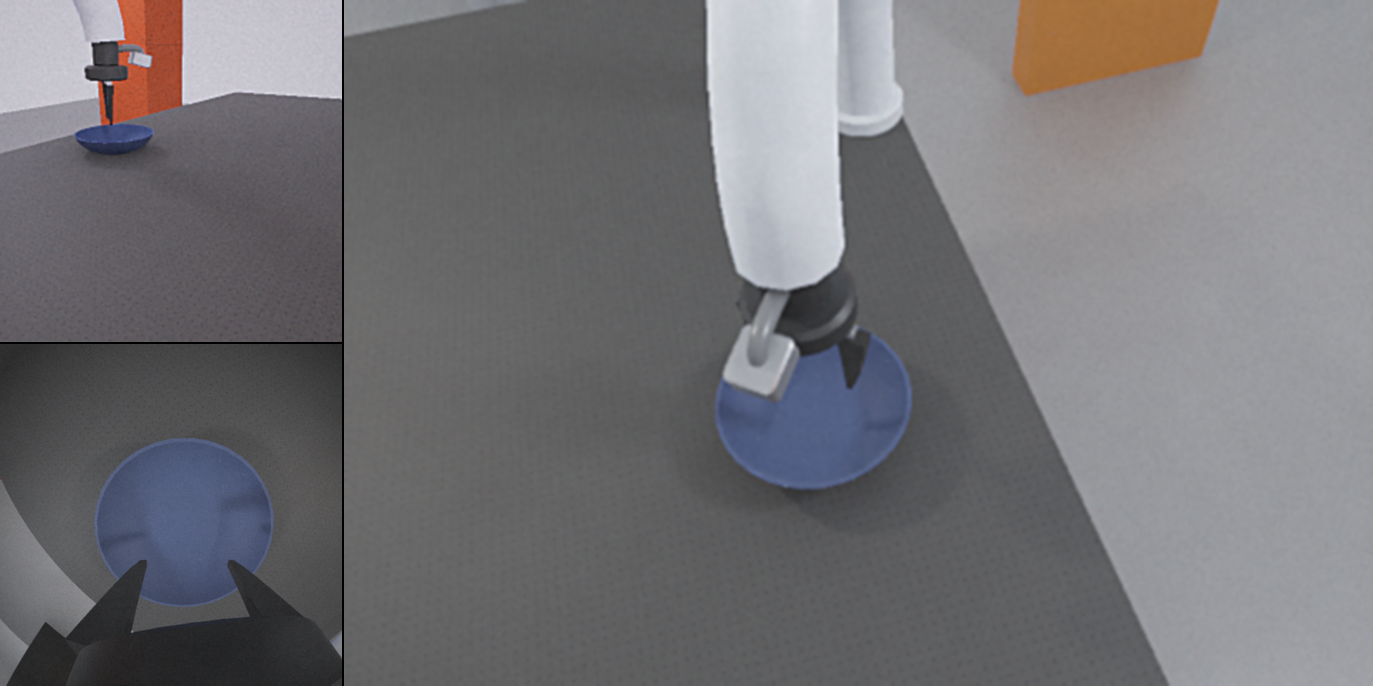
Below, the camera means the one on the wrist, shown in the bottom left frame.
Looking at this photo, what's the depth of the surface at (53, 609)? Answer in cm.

~123.5 cm

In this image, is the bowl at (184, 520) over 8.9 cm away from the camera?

Yes

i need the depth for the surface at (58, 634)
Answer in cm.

~136.1 cm

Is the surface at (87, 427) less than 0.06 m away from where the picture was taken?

No

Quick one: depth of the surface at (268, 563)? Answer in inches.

~7.3 in

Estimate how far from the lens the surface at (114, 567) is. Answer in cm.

~15.3 cm

